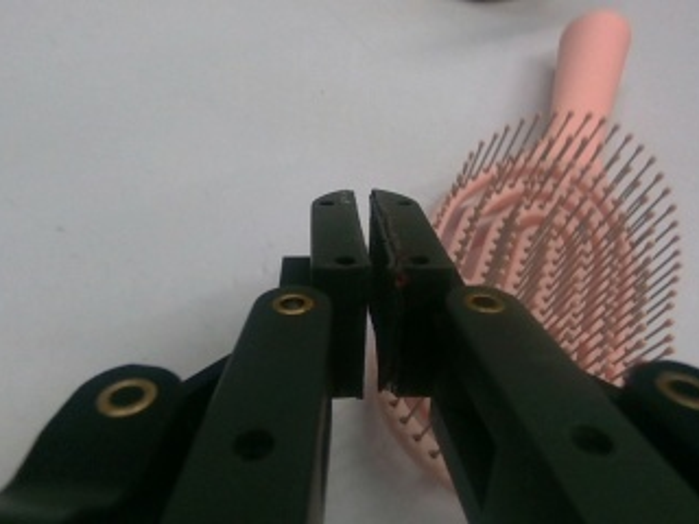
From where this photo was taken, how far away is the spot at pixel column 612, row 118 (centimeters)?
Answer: 22
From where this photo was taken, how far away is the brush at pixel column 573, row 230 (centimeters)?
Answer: 16
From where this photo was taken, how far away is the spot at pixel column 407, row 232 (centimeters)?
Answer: 10
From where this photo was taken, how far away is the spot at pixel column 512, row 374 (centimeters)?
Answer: 6
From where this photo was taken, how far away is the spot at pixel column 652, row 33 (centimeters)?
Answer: 28
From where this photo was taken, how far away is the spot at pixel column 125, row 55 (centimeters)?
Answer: 19
